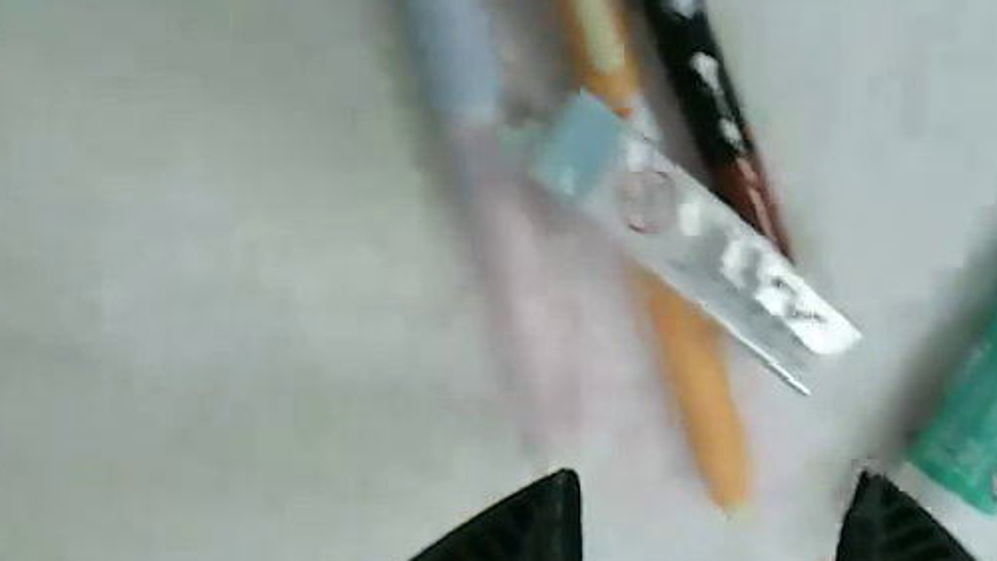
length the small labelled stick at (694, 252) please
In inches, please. 2.5 in.
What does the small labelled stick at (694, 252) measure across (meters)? 0.016 m.
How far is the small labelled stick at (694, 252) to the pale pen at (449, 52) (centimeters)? 5.4 cm.
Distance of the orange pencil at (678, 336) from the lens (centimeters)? 16.8 cm.
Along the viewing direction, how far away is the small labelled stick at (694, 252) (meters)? 0.148 m.
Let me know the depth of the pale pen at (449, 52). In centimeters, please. 15.2 cm.
